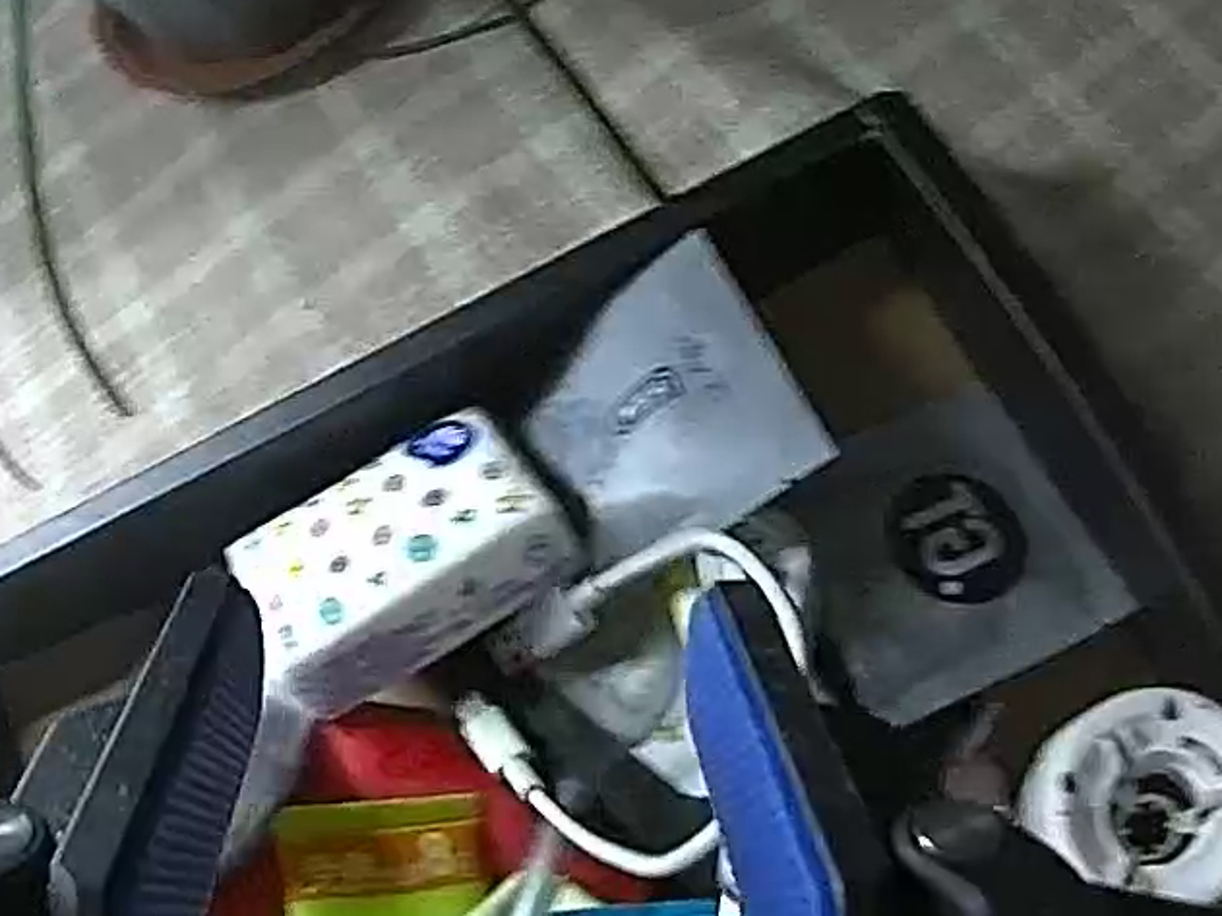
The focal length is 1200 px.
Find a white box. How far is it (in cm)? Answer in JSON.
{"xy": [407, 558], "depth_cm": 26.9}
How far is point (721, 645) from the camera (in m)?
0.104
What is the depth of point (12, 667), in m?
0.340
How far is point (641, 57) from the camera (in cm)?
39.0
